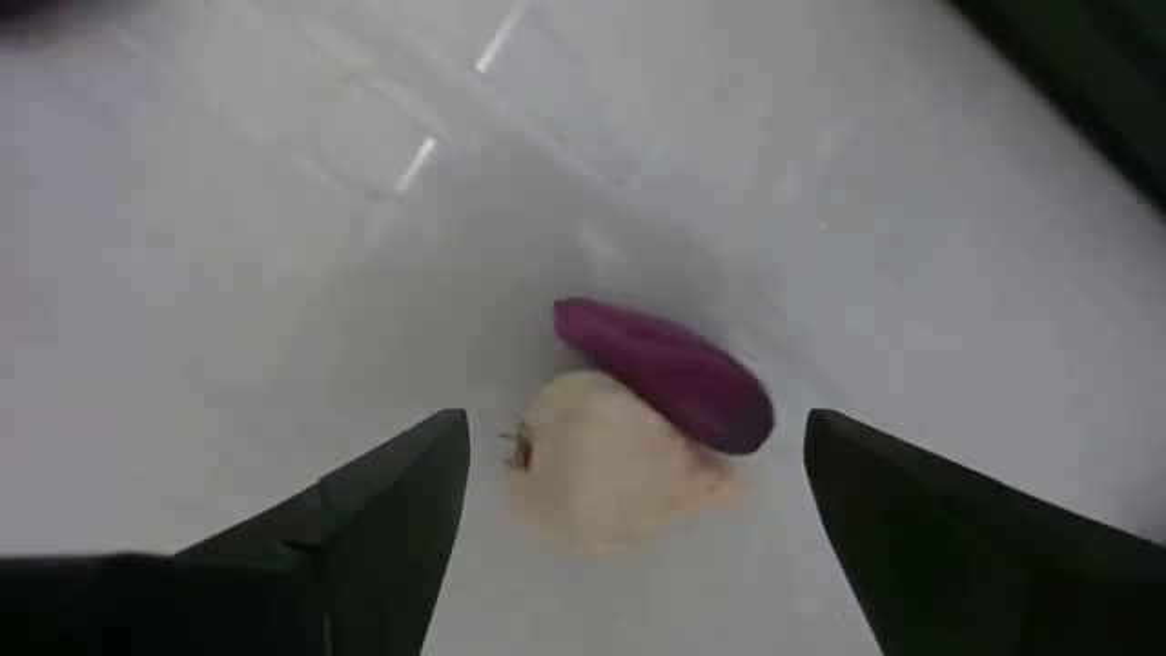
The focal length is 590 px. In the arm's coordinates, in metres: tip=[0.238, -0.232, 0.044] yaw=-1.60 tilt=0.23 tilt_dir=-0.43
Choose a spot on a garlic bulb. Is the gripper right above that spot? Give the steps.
Garlic bulb: at (611, 478)
Going straight down, the gripper lands at: (621, 396)
Offset right in the image ≈ -0.004 m
Offset up in the image ≈ -0.016 m
Image right, in the arm's axes = (cos(yaw), sin(yaw)) = (cos(-1.60), sin(-1.60)) = (-0.029, -1.000)
Image up, in the arm's axes = (-sin(yaw), cos(yaw)) = (1.000, -0.029)
Move = offset right · image right + offset up · image up = -0.004 · (-0.029, -1.000) + (-0.016) · (1.000, -0.029) = (-0.016, 0.004) m
Target = tip + move = (0.238, -0.232) + (-0.016, 0.004) = (0.222, -0.228) m
Distance to move = √((-0.016)² + 0.004²) = 0.016 m
Lined up (within 0.02 m)? 0.016 < 0.02, so yes
